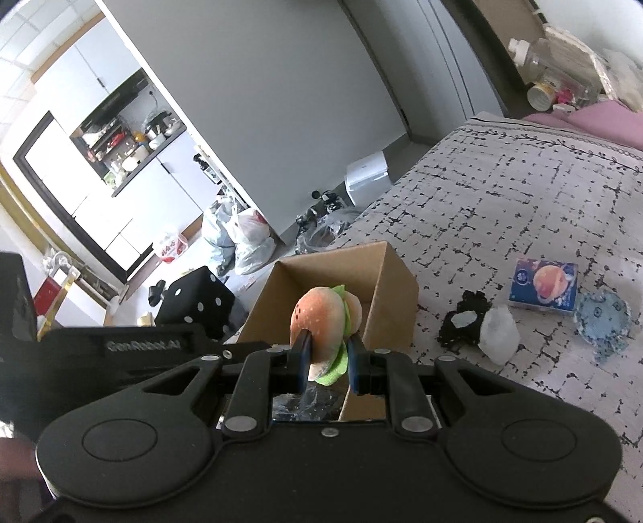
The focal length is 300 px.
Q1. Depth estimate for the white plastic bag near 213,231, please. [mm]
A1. 1503 mm

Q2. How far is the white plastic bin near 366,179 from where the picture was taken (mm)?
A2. 1258 mm

